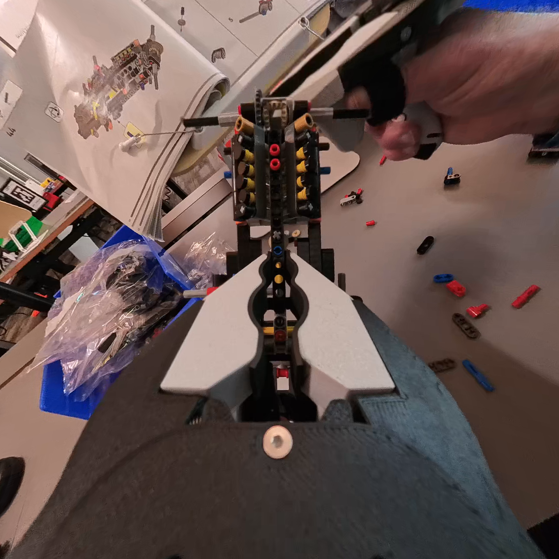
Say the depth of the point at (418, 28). about 12.8 cm
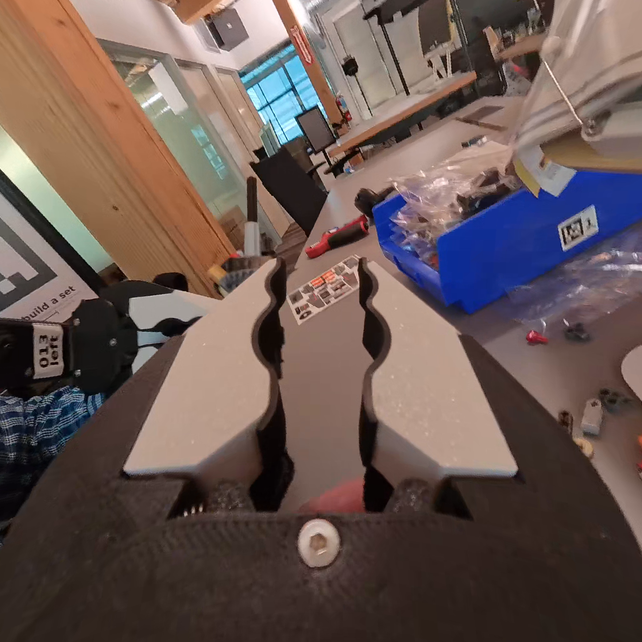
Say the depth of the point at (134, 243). about 71.9 cm
